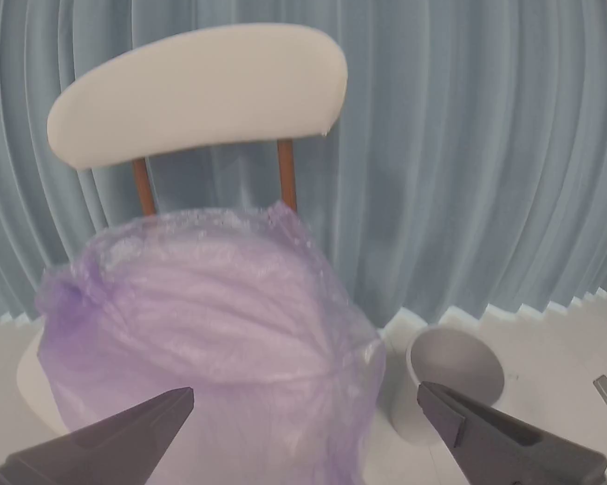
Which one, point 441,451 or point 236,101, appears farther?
point 441,451

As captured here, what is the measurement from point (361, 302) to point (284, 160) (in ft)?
1.753

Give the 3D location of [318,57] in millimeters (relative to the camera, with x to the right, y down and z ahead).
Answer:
(19, -235, 267)

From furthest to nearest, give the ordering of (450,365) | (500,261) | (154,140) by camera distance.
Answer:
(500,261) > (450,365) > (154,140)

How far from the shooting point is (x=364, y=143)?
531 mm

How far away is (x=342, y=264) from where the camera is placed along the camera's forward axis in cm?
64.0

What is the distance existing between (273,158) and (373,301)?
1.684ft

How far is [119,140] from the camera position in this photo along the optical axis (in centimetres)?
33.4

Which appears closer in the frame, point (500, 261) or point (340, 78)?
point (340, 78)

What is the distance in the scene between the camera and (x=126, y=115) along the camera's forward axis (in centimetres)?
31.5

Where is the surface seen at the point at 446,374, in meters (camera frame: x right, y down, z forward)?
(0.378, 0.339, 0.518)

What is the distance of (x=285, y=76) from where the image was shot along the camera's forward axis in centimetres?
28.9

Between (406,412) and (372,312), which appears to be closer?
(406,412)

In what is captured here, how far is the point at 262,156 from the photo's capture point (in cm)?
49.0

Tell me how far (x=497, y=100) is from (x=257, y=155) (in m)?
0.568

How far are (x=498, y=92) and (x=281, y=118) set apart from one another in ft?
1.705

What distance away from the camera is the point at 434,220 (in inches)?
25.33

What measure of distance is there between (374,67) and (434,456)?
0.912m

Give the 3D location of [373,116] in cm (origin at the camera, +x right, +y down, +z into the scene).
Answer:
(16.1, -29.6, 52.1)

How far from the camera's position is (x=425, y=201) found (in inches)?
23.35

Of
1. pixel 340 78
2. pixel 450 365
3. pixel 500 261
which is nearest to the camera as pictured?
pixel 340 78

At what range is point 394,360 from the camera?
2.183 ft

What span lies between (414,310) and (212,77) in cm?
86.9
